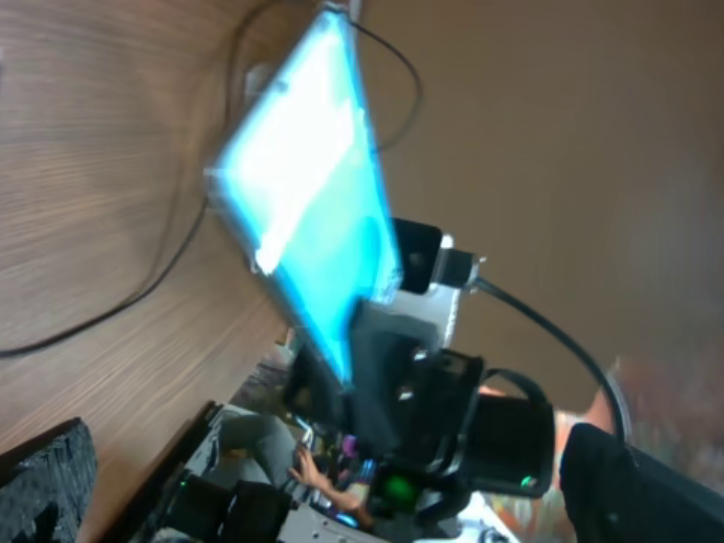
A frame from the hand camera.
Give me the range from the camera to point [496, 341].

1008 mm

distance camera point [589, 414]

1051 mm

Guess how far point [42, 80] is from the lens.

235 mm

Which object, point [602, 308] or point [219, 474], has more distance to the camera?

point [602, 308]

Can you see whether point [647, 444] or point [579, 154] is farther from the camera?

point [647, 444]

